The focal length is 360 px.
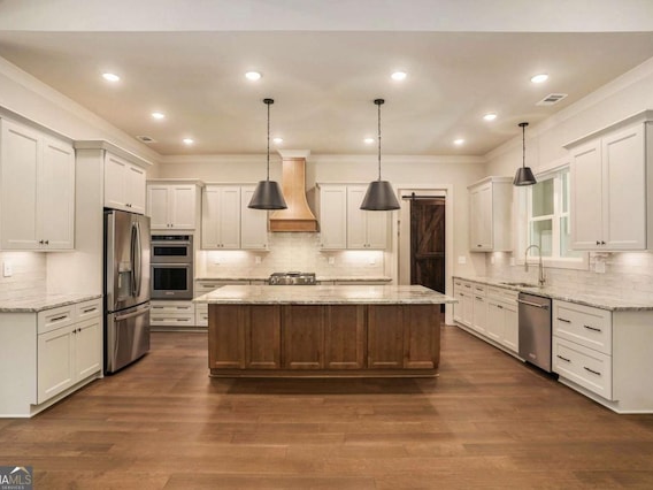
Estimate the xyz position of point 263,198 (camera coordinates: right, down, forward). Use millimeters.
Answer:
(-661, -491, 3860)

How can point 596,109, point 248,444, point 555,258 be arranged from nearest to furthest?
point 248,444 < point 596,109 < point 555,258

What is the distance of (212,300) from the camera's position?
137 inches

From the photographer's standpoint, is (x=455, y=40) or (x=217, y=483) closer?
(x=217, y=483)

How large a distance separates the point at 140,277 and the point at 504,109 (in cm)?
482

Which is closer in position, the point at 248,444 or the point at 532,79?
the point at 248,444

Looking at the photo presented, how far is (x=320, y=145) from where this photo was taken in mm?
5888

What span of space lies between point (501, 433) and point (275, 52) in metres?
3.50

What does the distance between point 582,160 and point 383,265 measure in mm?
3450

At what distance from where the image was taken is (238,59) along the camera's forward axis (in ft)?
10.5

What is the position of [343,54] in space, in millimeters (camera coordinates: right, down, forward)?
(143, -1624, 3117)

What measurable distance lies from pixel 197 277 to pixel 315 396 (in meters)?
3.44

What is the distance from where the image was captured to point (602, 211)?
11.1ft

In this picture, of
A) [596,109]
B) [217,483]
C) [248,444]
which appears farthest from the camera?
[596,109]

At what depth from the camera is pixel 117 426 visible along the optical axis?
2.82 metres

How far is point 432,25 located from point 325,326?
9.24 feet

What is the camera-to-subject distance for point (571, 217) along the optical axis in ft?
12.5

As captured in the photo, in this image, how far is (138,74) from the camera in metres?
3.49

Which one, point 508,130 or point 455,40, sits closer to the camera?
point 455,40

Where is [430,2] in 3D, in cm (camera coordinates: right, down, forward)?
(80, -186, 280)

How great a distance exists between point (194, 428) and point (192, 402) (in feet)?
1.70

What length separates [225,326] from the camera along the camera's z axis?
12.3ft

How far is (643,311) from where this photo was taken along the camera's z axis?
301 centimetres
